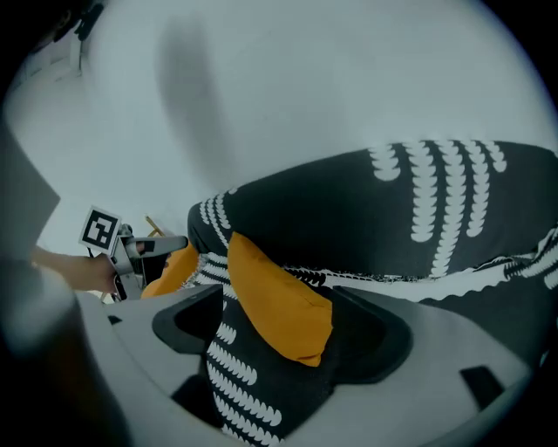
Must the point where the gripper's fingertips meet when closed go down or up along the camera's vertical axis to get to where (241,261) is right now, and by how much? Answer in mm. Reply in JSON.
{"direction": "down", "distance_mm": 44}

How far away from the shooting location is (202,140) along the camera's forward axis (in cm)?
33.0

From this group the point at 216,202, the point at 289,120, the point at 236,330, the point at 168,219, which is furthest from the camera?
the point at 168,219

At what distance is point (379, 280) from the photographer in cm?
26.9

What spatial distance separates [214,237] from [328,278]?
45.8 cm

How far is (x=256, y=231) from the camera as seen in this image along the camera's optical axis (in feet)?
1.28

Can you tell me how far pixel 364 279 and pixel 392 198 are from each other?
21.8 centimetres

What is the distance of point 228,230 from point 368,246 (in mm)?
423

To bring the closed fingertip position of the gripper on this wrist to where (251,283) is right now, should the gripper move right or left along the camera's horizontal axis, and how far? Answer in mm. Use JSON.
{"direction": "left", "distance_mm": 48}

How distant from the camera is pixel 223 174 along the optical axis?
393 millimetres

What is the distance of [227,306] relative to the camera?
1.311 feet

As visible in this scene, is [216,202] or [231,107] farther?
[216,202]

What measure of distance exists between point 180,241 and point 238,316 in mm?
299

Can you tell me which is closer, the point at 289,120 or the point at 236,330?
the point at 289,120

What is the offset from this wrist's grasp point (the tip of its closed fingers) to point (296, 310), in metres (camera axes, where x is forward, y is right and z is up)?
(0.074, 0.036, -0.080)

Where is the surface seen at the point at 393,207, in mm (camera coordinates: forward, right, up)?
(191, 210, 30)

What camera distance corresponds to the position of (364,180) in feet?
0.67

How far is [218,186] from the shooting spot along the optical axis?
441 mm

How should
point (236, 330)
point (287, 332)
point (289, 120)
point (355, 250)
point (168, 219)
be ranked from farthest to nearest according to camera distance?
1. point (168, 219)
2. point (236, 330)
3. point (355, 250)
4. point (289, 120)
5. point (287, 332)

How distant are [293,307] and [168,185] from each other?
78.8 centimetres

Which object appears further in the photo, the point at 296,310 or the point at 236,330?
the point at 236,330

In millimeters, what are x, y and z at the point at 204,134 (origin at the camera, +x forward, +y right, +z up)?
(313, -212, 260)

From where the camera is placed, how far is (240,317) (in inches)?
13.78

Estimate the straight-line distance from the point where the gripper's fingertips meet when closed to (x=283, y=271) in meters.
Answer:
0.18

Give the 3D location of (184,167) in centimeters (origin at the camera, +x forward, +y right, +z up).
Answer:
(43.4, -36.5, 22.4)

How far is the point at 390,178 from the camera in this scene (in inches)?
6.99

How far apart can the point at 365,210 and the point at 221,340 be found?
1.669 feet
